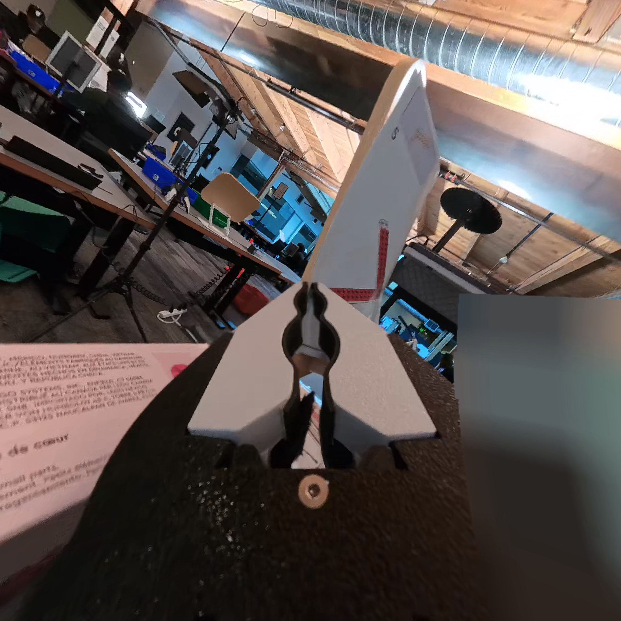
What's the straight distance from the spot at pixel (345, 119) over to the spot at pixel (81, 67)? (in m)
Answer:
They're about 3.252 m apart.
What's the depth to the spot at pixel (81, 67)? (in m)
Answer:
The camera is 2.139 m from the spot at pixel (81, 67).
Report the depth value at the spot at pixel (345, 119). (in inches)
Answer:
I'd say 159.9 in.
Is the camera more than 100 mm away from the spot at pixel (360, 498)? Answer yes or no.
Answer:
No
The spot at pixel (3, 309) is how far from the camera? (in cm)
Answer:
117.7 cm.
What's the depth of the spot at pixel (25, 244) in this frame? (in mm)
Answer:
Roughly 1383 mm from the viewpoint.
